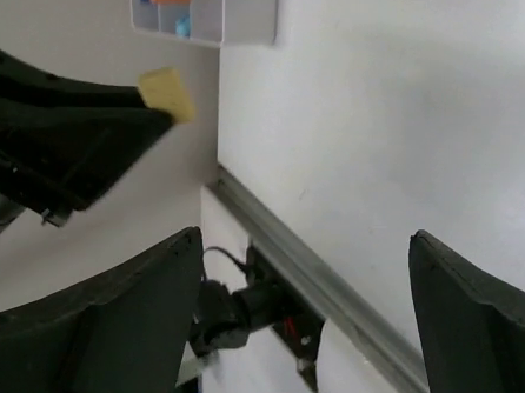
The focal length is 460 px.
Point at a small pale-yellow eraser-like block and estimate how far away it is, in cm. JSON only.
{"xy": [164, 93], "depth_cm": 26.7}
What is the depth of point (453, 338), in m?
0.097
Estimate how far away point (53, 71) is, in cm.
65.1
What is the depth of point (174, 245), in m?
0.125
